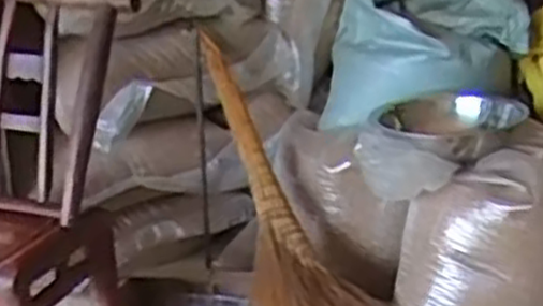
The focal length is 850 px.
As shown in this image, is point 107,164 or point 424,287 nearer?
point 424,287

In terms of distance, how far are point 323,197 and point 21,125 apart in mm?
554

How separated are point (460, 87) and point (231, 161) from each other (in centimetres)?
50.6

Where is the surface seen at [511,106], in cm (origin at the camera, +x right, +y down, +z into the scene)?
(45.3, -8.8, 158.8)

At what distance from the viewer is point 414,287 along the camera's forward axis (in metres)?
1.499

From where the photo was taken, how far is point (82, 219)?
1.336 metres

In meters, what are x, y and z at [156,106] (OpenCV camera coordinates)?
(-0.218, -0.087, 1.673)

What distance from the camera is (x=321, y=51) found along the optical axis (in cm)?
193.5

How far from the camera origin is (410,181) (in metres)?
1.467

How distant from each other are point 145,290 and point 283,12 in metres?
0.654

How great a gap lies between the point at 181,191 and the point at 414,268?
1.737 ft

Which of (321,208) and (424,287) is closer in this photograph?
(424,287)

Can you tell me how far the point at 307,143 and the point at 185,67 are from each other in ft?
0.923

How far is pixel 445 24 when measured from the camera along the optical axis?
1.718 metres

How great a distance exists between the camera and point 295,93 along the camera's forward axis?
186.5 centimetres

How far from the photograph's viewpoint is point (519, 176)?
1.462 meters

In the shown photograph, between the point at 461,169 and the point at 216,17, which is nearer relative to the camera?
the point at 461,169

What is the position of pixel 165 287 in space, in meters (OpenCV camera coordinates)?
(-0.198, 0.254, 1.630)

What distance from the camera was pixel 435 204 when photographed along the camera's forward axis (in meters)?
1.470

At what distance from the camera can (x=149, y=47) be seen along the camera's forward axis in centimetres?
169.0

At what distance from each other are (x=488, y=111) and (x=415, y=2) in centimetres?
28.0
